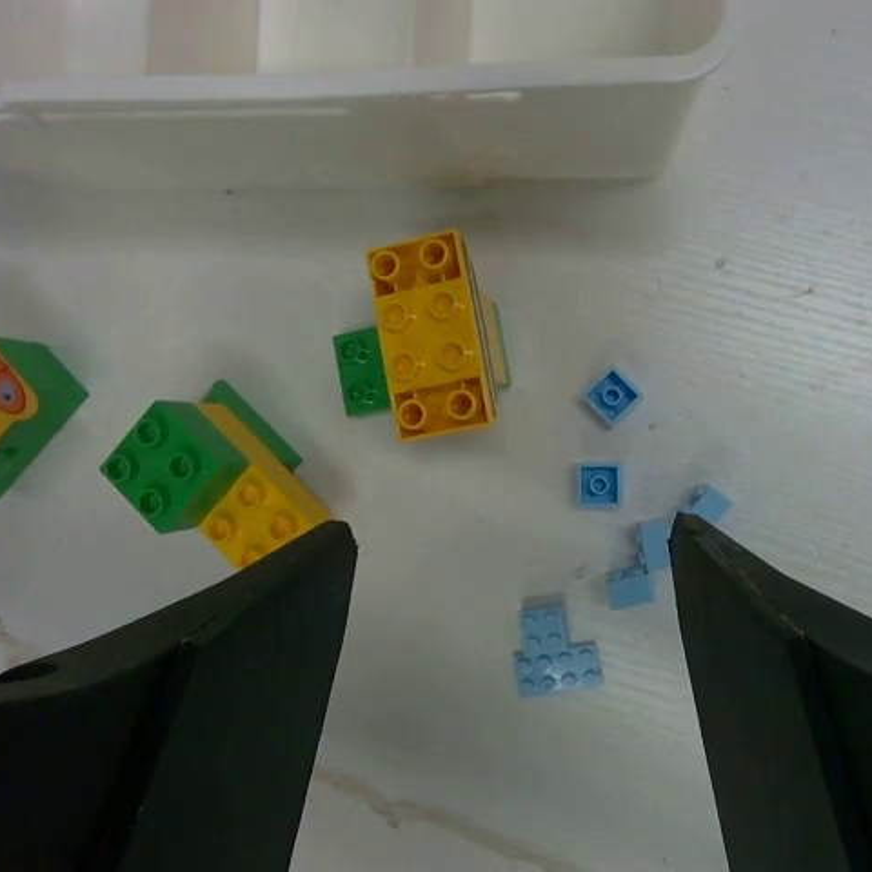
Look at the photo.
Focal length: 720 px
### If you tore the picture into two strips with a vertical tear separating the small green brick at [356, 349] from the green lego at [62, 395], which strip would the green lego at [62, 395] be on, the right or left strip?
left

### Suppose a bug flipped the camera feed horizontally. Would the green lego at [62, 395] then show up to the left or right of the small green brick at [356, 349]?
right

